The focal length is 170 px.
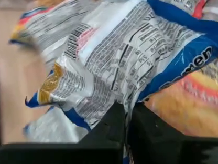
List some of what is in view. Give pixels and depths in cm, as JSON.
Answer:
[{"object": "blue-and-white noodle packet", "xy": [119, 58], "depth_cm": 10.7}]

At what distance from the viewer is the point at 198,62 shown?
0.342 feet

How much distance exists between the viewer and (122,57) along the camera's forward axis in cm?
10.7

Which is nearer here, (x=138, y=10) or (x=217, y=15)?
(x=138, y=10)

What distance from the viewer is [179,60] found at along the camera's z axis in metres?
0.10

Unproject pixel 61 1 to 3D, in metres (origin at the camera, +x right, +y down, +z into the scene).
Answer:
(-0.083, -0.141, 0.293)

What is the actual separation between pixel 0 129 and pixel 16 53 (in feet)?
0.47

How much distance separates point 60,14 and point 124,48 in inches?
8.70

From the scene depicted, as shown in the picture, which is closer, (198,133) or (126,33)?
(126,33)

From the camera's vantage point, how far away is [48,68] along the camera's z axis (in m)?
0.30

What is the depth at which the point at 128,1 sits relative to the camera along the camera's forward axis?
122 mm

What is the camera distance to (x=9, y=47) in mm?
344

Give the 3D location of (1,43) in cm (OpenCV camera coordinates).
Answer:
(-22.7, -8.0, 35.4)

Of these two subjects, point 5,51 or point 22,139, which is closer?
point 22,139

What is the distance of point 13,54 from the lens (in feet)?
1.09

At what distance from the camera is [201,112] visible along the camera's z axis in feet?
0.59

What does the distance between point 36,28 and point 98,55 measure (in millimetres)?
231

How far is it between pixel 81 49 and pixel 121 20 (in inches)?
1.36
